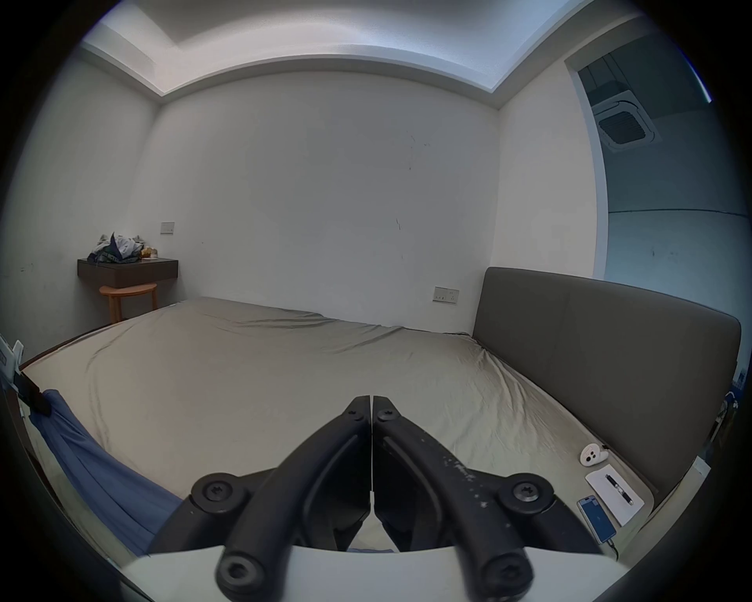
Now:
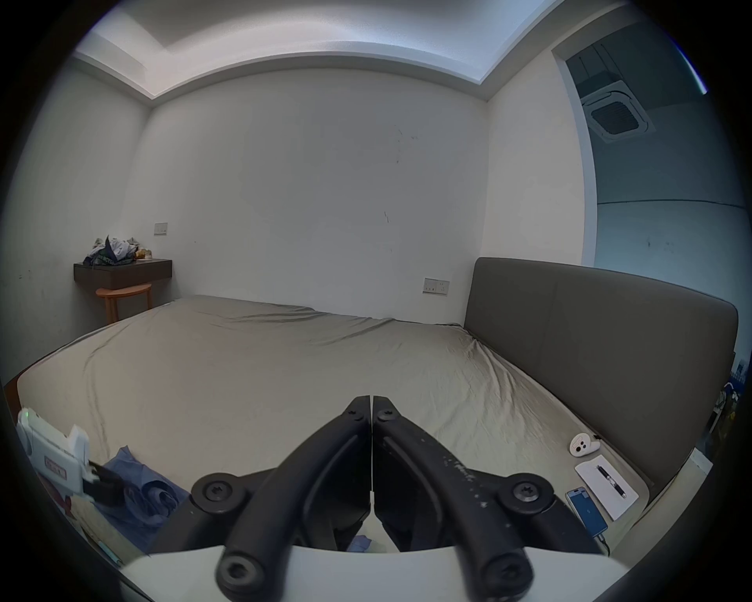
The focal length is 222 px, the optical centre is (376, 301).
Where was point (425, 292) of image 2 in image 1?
[435, 300]
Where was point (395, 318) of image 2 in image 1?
[405, 326]
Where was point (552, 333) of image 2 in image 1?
[562, 345]
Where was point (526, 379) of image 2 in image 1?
[536, 390]
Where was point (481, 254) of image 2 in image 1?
[491, 264]
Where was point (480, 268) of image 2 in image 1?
[490, 278]
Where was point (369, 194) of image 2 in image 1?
[382, 200]
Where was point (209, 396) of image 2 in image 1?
[220, 406]
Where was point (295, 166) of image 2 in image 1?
[307, 170]
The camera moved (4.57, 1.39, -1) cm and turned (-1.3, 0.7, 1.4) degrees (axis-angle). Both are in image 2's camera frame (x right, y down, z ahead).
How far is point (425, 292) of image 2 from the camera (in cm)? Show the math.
Same point in image 1: (435, 300)
Lens distortion: small
Corrected for the turn = (435, 300) rotated by (1.3, -0.7, -1.4) degrees = (432, 294)
Parallax in x = 432 − 425 = 7 px, too small to triangulate
Depth by eye ≈ 146.6 cm
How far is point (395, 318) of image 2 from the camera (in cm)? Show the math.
Same point in image 1: (405, 326)
Lens distortion: small
Corrected for the turn = (405, 326) rotated by (1.3, -0.7, -1.4) degrees = (403, 320)
Parallax in x = 403 − 395 = 8 px, too small to triangulate
Depth by eye ≈ 148.6 cm
